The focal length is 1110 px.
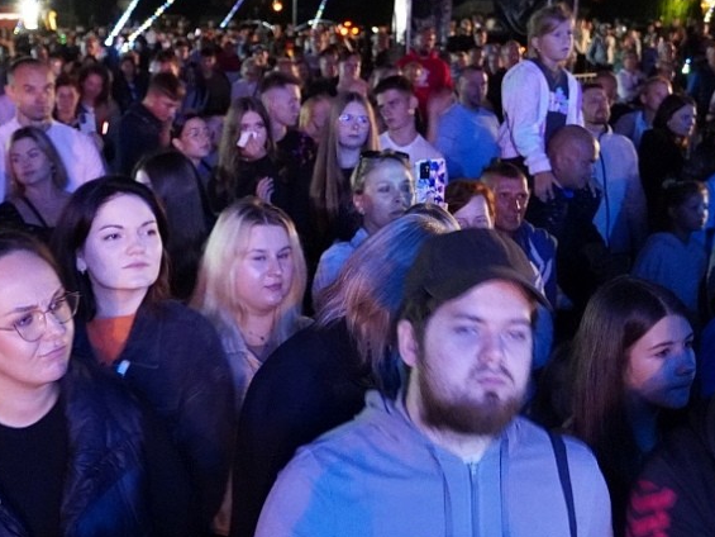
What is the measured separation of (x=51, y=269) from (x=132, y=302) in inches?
32.6

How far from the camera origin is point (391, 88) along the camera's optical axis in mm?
7070

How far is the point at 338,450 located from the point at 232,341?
5.22 ft

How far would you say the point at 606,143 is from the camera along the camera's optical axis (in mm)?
7280

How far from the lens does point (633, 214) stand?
24.1 feet

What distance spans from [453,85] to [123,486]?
31.7 ft

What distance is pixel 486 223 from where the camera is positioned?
15.5 ft

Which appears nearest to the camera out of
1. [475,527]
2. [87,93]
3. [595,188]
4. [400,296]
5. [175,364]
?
[475,527]

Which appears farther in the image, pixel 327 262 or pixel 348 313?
pixel 327 262

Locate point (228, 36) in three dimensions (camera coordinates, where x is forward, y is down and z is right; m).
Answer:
(24.66, -5.11, -2.87)

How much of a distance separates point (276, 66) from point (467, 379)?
1081cm

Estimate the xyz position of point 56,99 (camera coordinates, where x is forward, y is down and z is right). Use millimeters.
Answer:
(8694, -1335, -2383)

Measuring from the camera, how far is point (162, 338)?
3.43 metres

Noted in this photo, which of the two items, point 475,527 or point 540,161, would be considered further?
point 540,161

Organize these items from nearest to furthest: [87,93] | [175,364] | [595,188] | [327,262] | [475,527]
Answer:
[475,527]
[175,364]
[327,262]
[595,188]
[87,93]

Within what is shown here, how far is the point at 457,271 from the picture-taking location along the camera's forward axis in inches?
84.9

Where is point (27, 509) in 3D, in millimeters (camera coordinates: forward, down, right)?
(2568, 575, -788)

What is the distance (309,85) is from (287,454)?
800 centimetres

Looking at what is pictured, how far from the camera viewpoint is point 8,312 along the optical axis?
2563 mm

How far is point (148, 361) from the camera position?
134 inches

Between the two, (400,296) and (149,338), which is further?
(149,338)

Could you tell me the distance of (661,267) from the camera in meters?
5.96

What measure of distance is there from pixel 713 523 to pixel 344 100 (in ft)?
14.8
